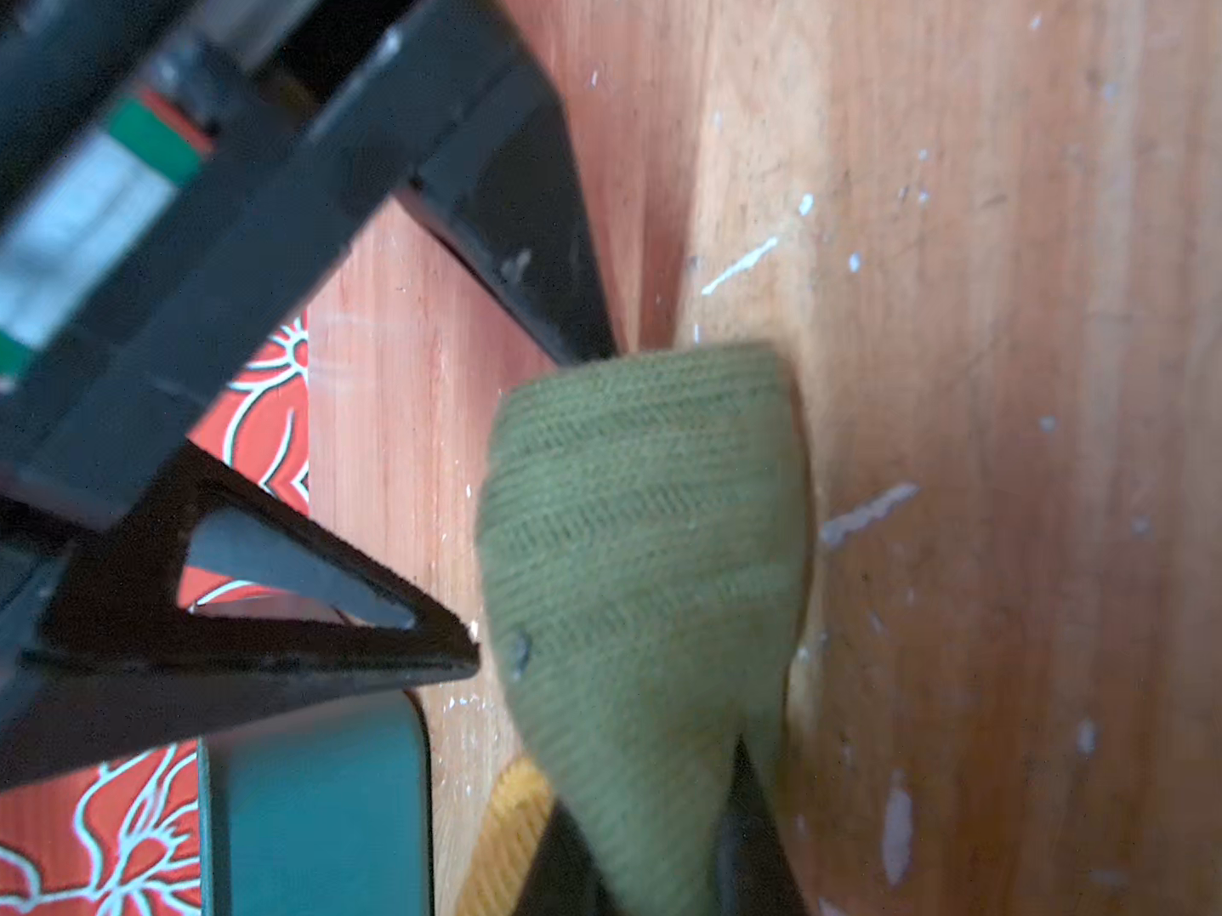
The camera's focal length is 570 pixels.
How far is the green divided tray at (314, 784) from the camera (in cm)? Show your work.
Real span ≈ 8.9 cm
Edges: (202, 833), (429, 826)
Span in the image = √((429 - 202)² + (833 - 826)²) = 227 px
Depth = focal length × real span / span in the image = 570 × 8.9 / 227 = 22.3 cm
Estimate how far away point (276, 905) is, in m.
0.22
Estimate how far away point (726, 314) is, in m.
0.12
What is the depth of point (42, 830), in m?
0.47
